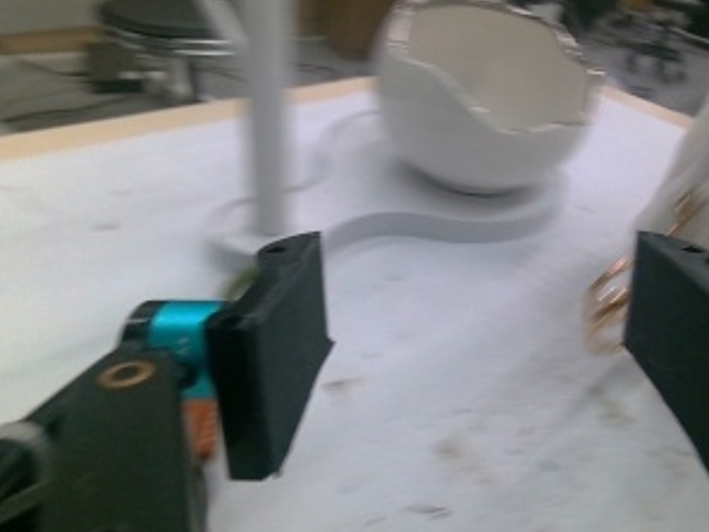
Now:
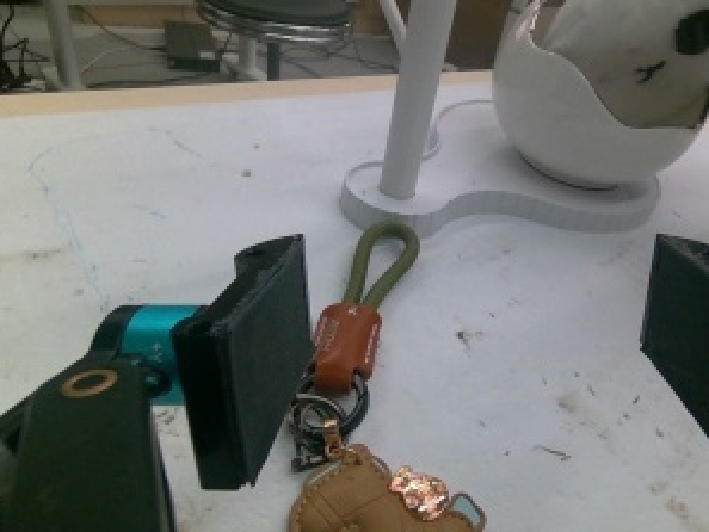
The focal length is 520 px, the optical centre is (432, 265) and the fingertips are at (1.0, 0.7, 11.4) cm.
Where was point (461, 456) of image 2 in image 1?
[325, 531]
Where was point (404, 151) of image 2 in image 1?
[266, 186]
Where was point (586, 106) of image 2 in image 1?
[461, 113]
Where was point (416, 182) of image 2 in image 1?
[287, 215]
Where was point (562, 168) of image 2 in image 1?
[454, 177]
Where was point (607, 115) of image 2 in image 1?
[483, 120]
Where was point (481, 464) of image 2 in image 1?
out of view
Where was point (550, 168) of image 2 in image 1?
[443, 178]
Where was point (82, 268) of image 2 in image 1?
out of view
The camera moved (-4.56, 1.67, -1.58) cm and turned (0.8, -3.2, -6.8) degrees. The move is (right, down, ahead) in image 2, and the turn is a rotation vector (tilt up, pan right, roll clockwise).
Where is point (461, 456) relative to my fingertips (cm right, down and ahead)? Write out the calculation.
In image 1: (325, 531)
Lens distortion: small
With the camera's turn undone = (325, 531) rotated by (-0.8, 3.2, 6.8) degrees = (323, 524)
Disparity in x = 323 − 461 = -138 px
Pixels from centre = 323 − 432 = -109 px
Depth = (focal length × move right − pixels from centre × move ahead) / disparity = (520 × (-4.56) − (-109) × (-1.58)) / (-138) = (-2371.2 − 172.22) / (-138) = -2543.42 / (-138) = 18.4 cm
Right of the camera = (x − centre x) × depth / focal length = (461 − 432) × 18.4 / 520 = 1.0 cm
Down from the camera = (y − centre y) × depth / focal length = (456 − 265) × 18.4 / 520 = 6.8 cm
Offset = (right, down, depth) − fingertips = (1.0, 6.8, 18.4) − (1.0, 0.7, 11.4) = (0.0, 6.1, 7.0) cm
If I closed now, would that point be between the fingertips? no
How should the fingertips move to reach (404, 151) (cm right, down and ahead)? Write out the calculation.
In image 1: (266, 186)
Lens distortion: small
With the camera's turn undone = (266, 186) rotated by (-0.8, 3.2, 6.8) degrees = (308, 178)
Disparity in x = 308 − 404 = -96 px
Pixels from centre = 308 − 432 = -124 px
Depth = (focal length × move right − pixels from centre × move ahead) / disparity = (520 × (-4.56) − (-124) × (-1.58)) / (-96) = (-2371.2 − 195.92) / (-96) = -2567.12 / (-96) = 26.7 cm
Right of the camera = (x − centre x) × depth / focal length = (404 − 432) × 26.7 / 520 = -1.4 cm
Down from the camera = (y − centre y) × depth / focal length = (151 − 265) × 26.7 / 520 = -5.9 cm
Offset = (right, down, depth) − fingertips = (-1.4, -5.9, 26.7) − (1.0, 0.7, 11.4) = (-2.4, -6.6, 15.3) cm
If I closed now, would that point be between the fingertips? no
